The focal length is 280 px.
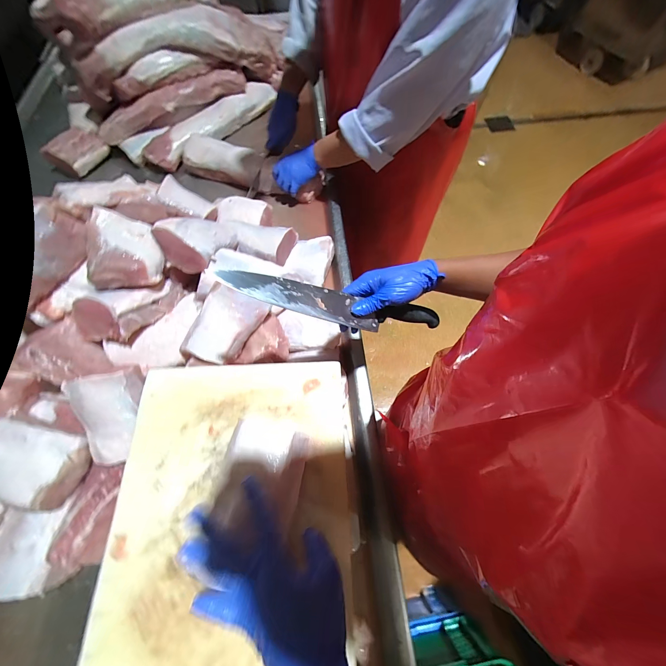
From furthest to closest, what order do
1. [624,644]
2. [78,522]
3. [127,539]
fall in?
[78,522] → [127,539] → [624,644]

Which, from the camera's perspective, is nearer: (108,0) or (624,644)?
(624,644)

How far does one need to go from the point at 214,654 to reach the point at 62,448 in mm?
395

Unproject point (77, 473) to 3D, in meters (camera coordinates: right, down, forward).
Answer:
(-0.436, 0.240, 0.479)

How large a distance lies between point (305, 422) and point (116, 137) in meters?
1.15

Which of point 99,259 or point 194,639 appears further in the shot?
point 99,259

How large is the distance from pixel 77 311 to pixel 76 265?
0.306ft

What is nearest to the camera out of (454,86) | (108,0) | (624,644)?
(624,644)

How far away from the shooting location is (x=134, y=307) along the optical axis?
19.80 inches

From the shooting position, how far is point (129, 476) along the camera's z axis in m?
0.38

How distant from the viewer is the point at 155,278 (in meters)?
0.52

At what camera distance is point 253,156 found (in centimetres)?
83.3

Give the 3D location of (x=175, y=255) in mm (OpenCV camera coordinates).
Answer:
(-308, -152, 550)

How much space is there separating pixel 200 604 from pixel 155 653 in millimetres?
111

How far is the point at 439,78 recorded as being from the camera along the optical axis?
0.55 metres

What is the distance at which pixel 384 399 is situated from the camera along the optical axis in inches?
56.58

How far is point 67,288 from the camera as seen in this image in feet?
1.76

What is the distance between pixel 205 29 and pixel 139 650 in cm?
143.7

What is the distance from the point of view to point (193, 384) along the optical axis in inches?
16.87

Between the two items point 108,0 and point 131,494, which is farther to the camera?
point 108,0

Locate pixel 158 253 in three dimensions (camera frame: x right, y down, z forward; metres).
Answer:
(-0.335, -0.153, 0.539)

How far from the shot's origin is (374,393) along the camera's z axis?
1.45 m

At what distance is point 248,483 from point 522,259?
33.5cm
